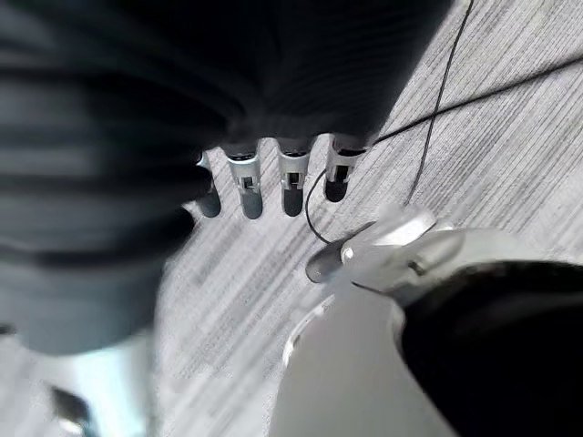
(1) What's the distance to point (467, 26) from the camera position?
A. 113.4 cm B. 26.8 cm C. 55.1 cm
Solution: C
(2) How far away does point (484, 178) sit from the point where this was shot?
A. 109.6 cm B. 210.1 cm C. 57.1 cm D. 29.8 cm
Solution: C
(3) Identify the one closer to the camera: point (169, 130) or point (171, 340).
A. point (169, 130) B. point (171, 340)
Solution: A
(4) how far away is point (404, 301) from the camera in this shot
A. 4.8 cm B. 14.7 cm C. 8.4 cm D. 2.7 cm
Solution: B
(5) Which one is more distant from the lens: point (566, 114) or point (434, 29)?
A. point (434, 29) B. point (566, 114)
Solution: B
